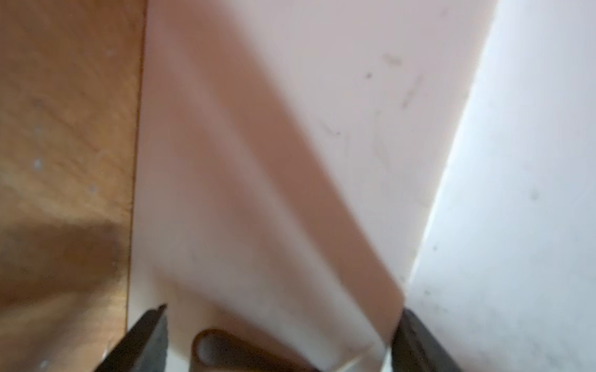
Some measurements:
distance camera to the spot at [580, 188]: 85 millimetres
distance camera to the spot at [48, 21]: 56 millimetres
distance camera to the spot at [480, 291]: 103 millimetres
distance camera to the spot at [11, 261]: 67 millimetres
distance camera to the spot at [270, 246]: 91 millimetres
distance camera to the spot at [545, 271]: 96 millimetres
